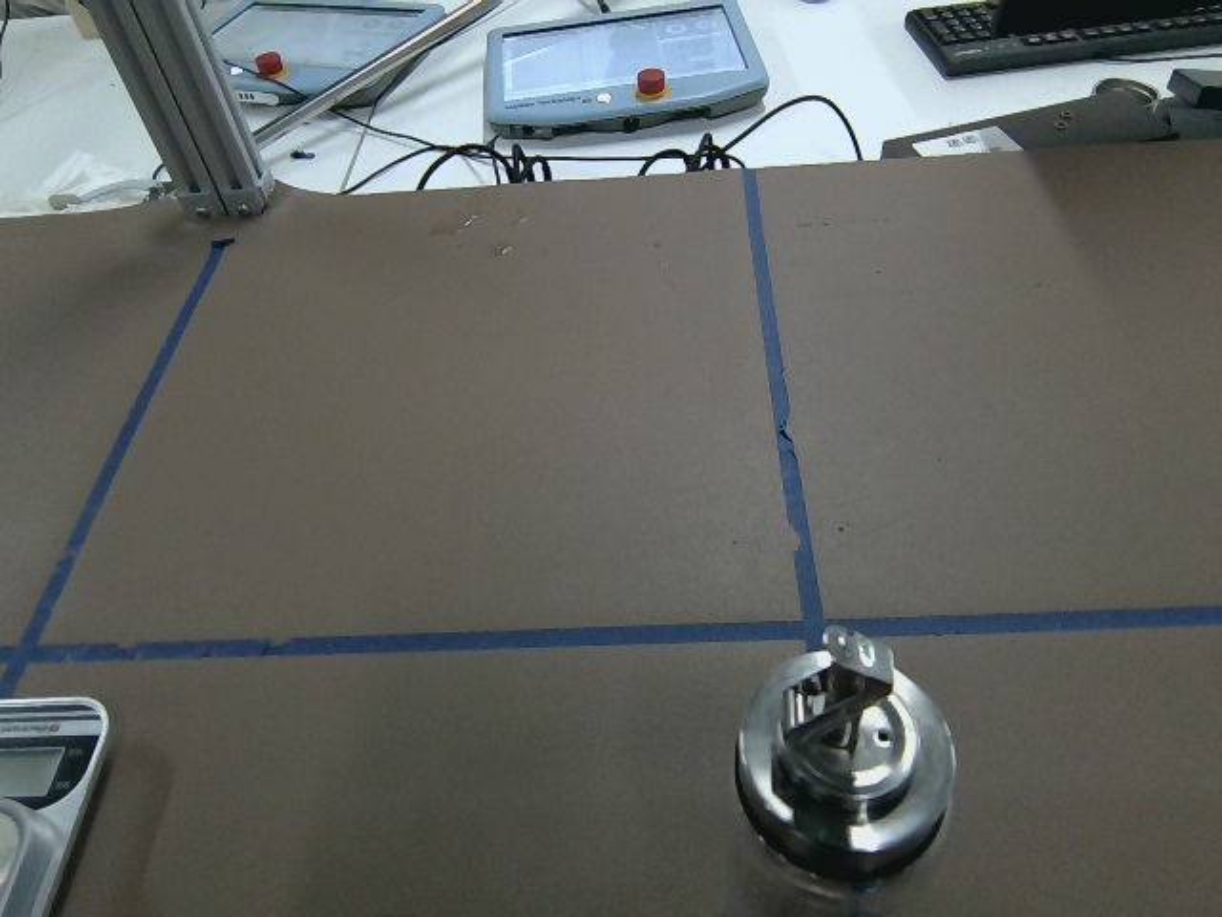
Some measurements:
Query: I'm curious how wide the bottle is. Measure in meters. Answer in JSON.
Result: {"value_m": 0.055}
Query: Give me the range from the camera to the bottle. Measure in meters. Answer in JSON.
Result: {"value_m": 0.205}
